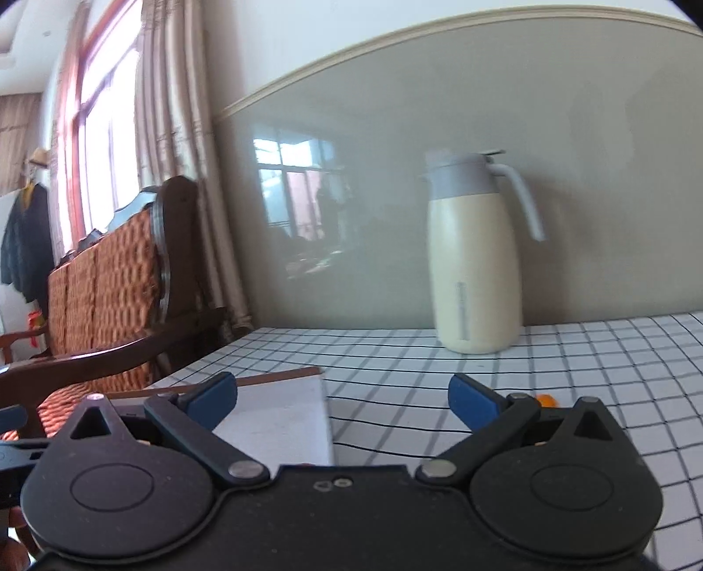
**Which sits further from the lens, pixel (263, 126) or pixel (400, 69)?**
pixel (263, 126)

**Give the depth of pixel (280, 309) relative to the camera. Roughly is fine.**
around 0.76 m

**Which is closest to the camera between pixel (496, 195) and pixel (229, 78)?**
pixel (496, 195)

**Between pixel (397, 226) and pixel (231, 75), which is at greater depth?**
pixel (231, 75)

